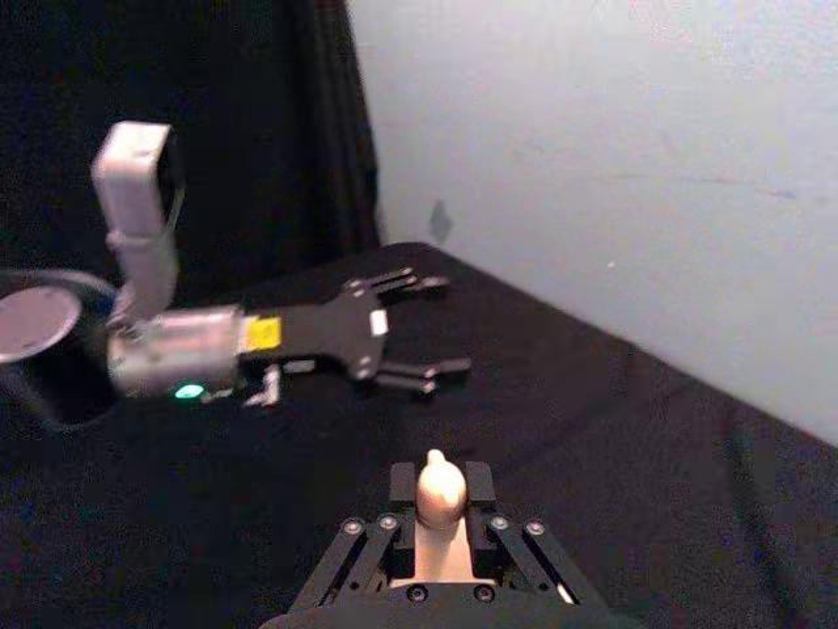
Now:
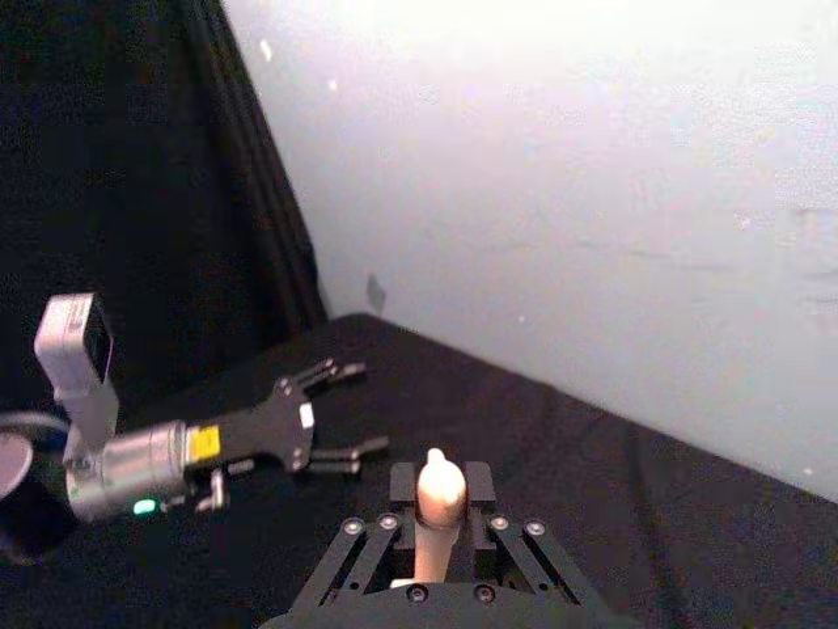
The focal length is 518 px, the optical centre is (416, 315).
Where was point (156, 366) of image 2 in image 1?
[202, 267]
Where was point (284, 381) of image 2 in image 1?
[356, 283]
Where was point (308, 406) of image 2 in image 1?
[380, 313]
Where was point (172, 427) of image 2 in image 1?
[230, 311]
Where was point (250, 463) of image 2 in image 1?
[311, 363]
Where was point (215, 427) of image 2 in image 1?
[276, 319]
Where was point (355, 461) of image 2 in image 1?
[430, 380]
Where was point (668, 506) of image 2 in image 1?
[773, 489]
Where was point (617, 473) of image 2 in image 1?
[710, 444]
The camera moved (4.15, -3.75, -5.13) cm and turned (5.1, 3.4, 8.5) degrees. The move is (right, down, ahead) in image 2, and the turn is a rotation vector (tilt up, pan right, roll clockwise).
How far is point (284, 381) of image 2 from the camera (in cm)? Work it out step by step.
Match in image 1: (356, 283)
Lens distortion: small
Corrected for the turn = (356, 283) rotated by (-5.1, -3.4, -8.5) degrees = (324, 341)
Shift in x = 324 - 284 = 40 px
Pixels from centre = 324 - 416 = -92 px
Depth = (focal length × move right - pixels from centre × move ahead) / shift = (518 × 4.15 - (-92) × (-5.13)) / 40 = (2149.7 - 471.96) / 40 = 1677.74 / 40 = 41.9 cm
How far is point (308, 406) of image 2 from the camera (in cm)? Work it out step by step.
Match in image 1: (380, 313)
Lens distortion: small
Corrected for the turn = (380, 313) rotated by (-5.1, -3.4, -8.5) degrees = (352, 367)
Shift in x = 352 - 308 = 44 px
Pixels from centre = 352 - 416 = -64 px
Depth = (focal length × move right - pixels from centre × move ahead) / shift = (518 × 4.15 - (-64) × (-5.13)) / 44 = (2149.7 - 328.32) / 44 = 1821.38 / 44 = 41.4 cm
